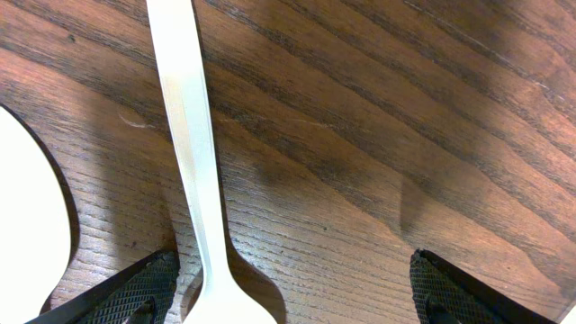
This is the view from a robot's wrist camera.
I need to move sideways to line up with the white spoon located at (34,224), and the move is 7 centimetres to the left.
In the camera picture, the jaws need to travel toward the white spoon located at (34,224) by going up.
